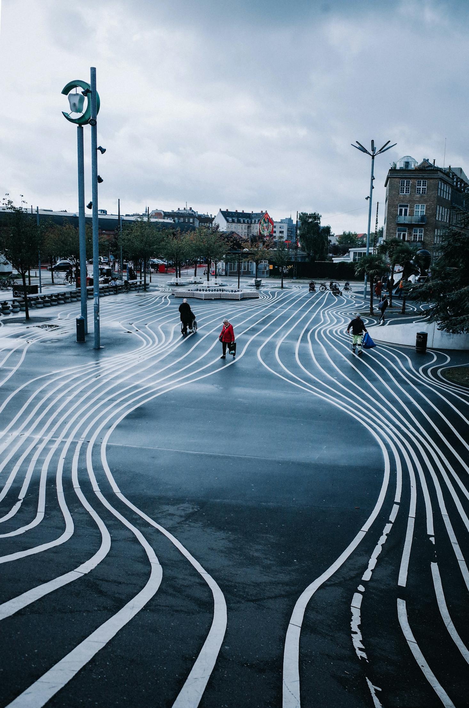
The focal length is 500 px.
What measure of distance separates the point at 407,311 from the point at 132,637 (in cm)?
3146

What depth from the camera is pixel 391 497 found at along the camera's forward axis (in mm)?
8070

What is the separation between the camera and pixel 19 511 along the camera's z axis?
276 inches

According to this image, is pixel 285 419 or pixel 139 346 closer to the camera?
pixel 285 419

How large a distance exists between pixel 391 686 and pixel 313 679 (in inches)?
25.1

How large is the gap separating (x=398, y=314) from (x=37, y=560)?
29227 mm

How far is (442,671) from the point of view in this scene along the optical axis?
14.0 feet

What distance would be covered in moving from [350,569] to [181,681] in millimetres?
2903

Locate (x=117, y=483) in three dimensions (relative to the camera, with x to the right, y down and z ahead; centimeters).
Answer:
(-190, 211, 815)

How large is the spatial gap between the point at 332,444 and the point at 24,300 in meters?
23.5

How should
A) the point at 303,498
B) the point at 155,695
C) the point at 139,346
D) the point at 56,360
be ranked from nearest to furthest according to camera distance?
the point at 155,695 < the point at 303,498 < the point at 56,360 < the point at 139,346

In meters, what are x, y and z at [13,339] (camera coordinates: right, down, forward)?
(-8.65, -0.56, 19.59)

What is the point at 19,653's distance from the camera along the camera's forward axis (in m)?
3.65

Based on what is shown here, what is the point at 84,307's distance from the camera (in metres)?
20.8

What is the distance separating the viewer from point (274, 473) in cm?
880

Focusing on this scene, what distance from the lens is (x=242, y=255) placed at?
55.4 meters

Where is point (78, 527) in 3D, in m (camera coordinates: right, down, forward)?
(-2.04, 2.27, 6.55)

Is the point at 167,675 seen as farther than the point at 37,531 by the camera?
No

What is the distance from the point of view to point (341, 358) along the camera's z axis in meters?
19.2

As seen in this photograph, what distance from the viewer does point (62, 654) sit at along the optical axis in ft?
12.2

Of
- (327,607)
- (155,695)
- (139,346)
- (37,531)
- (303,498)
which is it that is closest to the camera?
(155,695)

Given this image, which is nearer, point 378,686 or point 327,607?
point 378,686

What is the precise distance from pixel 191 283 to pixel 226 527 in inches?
1700
